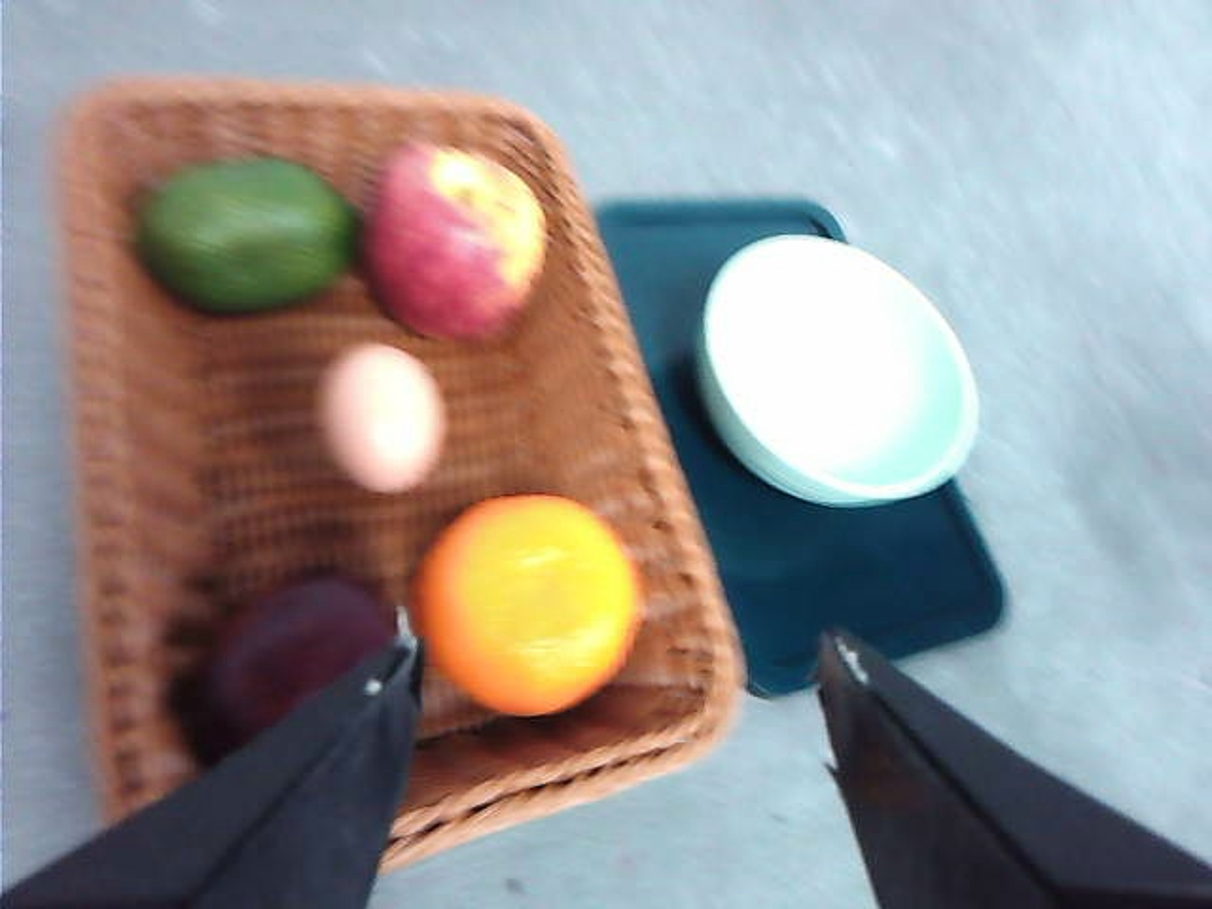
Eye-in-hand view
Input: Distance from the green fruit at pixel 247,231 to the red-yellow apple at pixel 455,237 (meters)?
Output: About 0.075 m.
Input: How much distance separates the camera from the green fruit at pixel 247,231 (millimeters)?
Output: About 320 mm.
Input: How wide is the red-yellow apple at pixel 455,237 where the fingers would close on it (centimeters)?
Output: About 7.1 cm.
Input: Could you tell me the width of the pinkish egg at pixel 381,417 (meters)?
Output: About 0.048 m.
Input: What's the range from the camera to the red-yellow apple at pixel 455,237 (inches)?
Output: About 13.0 in.
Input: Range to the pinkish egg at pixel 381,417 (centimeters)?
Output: About 32.1 cm.
